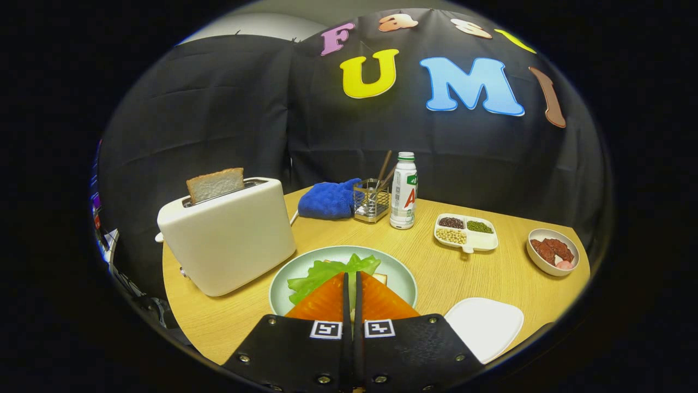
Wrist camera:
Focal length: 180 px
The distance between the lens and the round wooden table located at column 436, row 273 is 27.0cm.
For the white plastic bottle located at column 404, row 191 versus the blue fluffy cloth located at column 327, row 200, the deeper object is the blue fluffy cloth.
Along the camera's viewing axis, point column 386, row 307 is 8.7cm out.
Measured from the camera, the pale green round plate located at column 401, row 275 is 24.2cm away.
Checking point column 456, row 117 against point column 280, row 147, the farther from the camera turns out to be point column 280, row 147.
